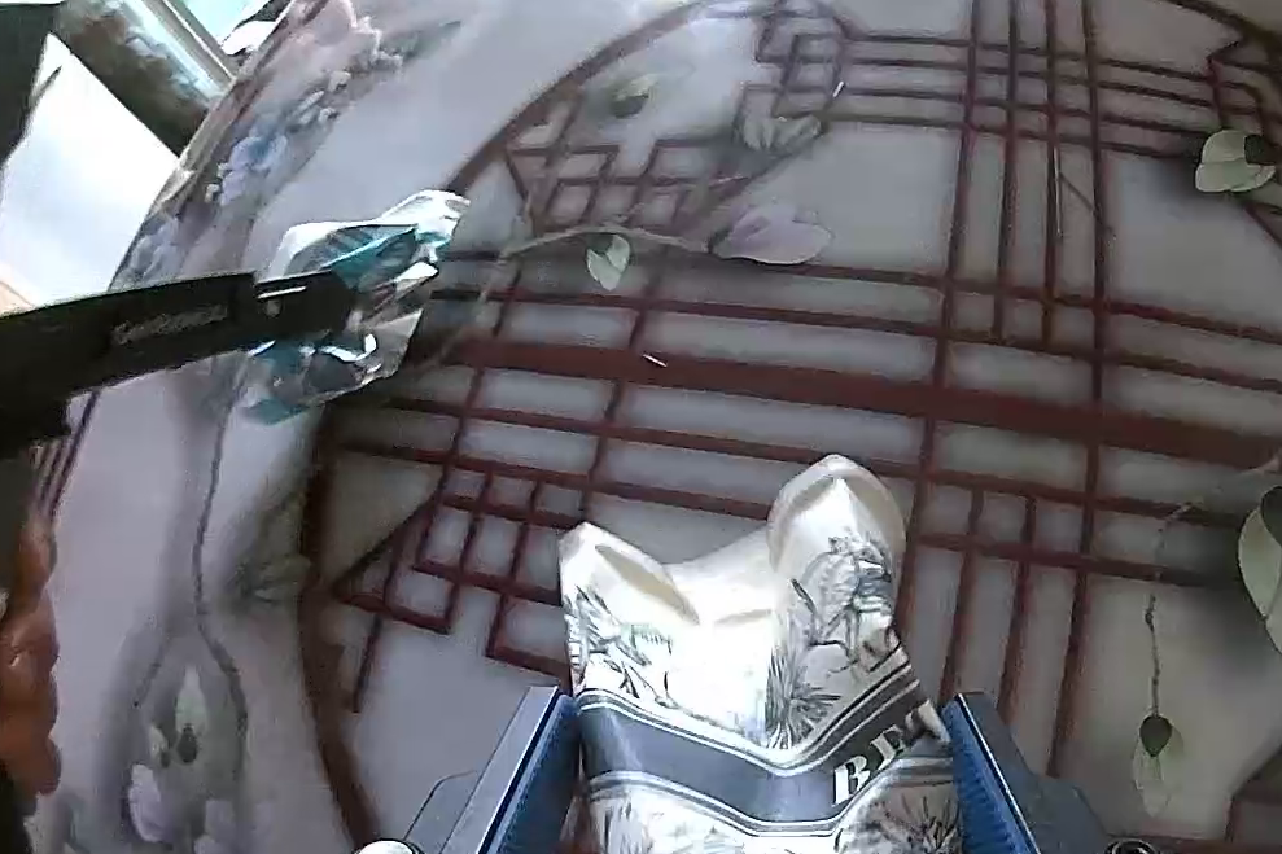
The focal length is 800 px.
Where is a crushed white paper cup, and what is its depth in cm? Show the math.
Position in the image: (766, 753)
Opposite edges: (582, 780), (933, 708)
Size in the image = sqrt((933 - 582)^2 + (780 - 708)^2) = 358 px
Physical size: about 5.1 cm
Distance = focal length * physical size / size in the image = 800 * 5.1 / 358 = 11.4 cm
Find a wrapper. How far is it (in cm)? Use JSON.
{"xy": [366, 287], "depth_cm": 22.7}
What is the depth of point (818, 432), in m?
0.206
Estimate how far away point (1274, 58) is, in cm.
22.1
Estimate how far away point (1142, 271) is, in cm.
20.2
